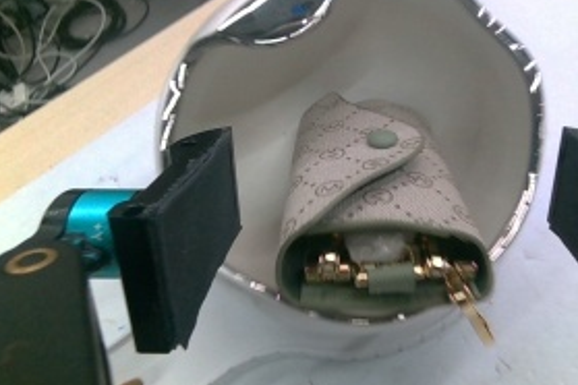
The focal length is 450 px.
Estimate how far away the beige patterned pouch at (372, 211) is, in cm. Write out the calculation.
Real size ≈ 5.7 cm
Endpoints: (288, 198), (472, 227)
Size in the image = sqrt((472 - 288)^2 + (227 - 198)^2) = 186 px
Depth = focal length * real size / size in the image = 450 * 5.7 / 186 = 13.8 cm
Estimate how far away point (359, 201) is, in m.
0.14
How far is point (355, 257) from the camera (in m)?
0.13
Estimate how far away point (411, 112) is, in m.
0.20
